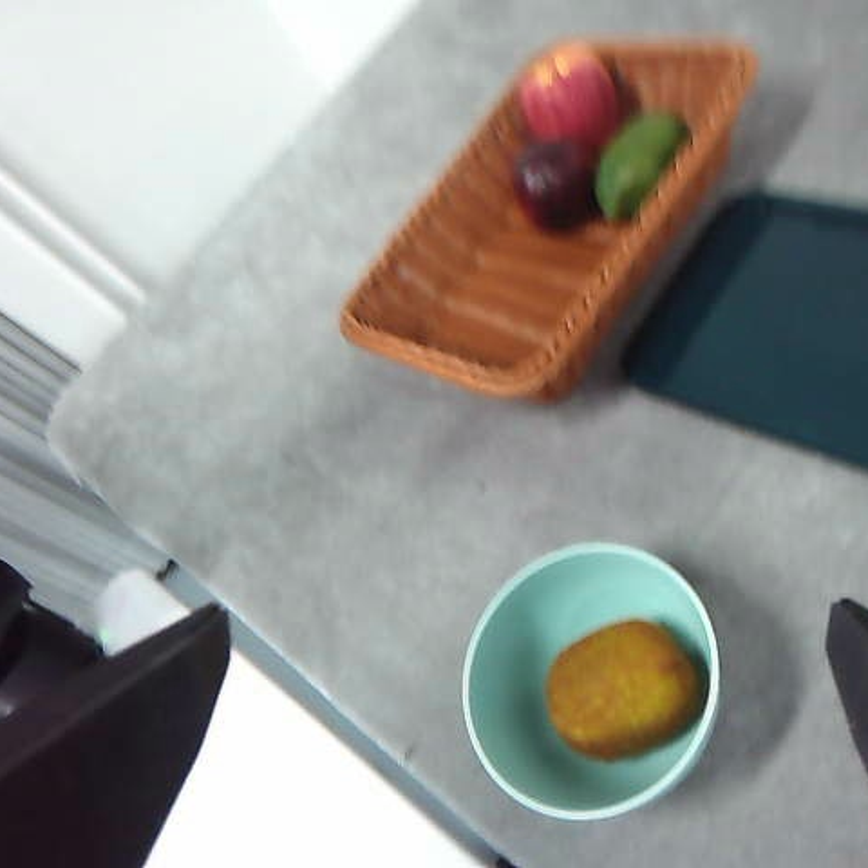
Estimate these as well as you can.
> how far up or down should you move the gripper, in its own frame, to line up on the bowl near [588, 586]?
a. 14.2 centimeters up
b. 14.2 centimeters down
b. 14.2 centimeters down
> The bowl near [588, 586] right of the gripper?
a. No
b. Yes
b. Yes
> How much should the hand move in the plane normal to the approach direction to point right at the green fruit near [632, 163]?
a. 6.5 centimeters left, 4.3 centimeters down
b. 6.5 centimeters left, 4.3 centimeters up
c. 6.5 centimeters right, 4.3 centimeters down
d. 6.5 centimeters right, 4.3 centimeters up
d. 6.5 centimeters right, 4.3 centimeters up
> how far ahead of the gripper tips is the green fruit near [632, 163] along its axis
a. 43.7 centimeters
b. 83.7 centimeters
a. 43.7 centimeters
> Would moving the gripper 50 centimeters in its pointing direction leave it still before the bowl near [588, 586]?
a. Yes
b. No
b. No
